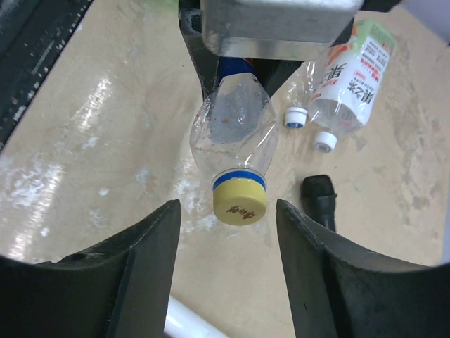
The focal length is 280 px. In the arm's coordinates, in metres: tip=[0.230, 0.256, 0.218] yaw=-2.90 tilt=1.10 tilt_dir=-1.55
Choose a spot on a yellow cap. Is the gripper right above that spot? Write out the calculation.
Yellow cap: at (240, 202)
Spot straight below the gripper: (227, 206)
Error right in the image: about 0.005 m
Error up in the image: about 0.002 m
Image right, in the arm's axes = (cos(yaw), sin(yaw)) = (cos(-2.90), sin(-2.90)) = (-0.971, -0.239)
Image up, in the arm's axes = (-sin(yaw), cos(yaw)) = (0.239, -0.971)
Move = error right * image right + error up * image up = 0.005 * (-0.971, -0.239) + 0.002 * (0.239, -0.971) = (-0.004, -0.003) m
New position = tip + move = (0.230, 0.256) + (-0.004, -0.003) = (0.226, 0.253) m
Distance to move = sqrt((-0.004)^2 + (-0.003)^2) = 0.005 m
Lined up (within 0.02 m)? 0.005 < 0.02, so yes
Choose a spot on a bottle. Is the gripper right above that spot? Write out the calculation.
Bottle: at (235, 128)
Spot straight below the gripper: (227, 206)
Error right in the image: about 0.010 m
Error up in the image: about 0.048 m
Image right, in the arm's axes = (cos(yaw), sin(yaw)) = (cos(-2.90), sin(-2.90)) = (-0.971, -0.239)
Image up, in the arm's axes = (-sin(yaw), cos(yaw)) = (0.239, -0.971)
Move = error right * image right + error up * image up = 0.010 * (-0.971, -0.239) + 0.048 * (0.239, -0.971) = (0.002, -0.049) m
New position = tip + move = (0.230, 0.256) + (0.002, -0.049) = (0.232, 0.207) m
Distance to move = sqrt(0.002^2 + (-0.049)^2) = 0.049 m
Lined up (within 0.02 m)? 0.049 >= 0.02, so no
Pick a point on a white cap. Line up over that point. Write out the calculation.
White cap: at (325, 141)
Spot straight below the gripper: (227, 206)
Error right in the image: about 0.212 m
Error up in the image: about 0.103 m
Image right, in the arm's axes = (cos(yaw), sin(yaw)) = (cos(-2.90), sin(-2.90)) = (-0.971, -0.239)
Image up, in the arm's axes = (-sin(yaw), cos(yaw)) = (0.239, -0.971)
Move = error right * image right + error up * image up = 0.212 * (-0.971, -0.239) + 0.103 * (0.239, -0.971) = (-0.181, -0.151) m
New position = tip + move = (0.230, 0.256) + (-0.181, -0.151) = (0.049, 0.105) m
Distance to move = sqrt((-0.181)^2 + (-0.151)^2) = 0.236 m
Lined up before the move (within 0.02 m)? 0.236 >= 0.02, so no
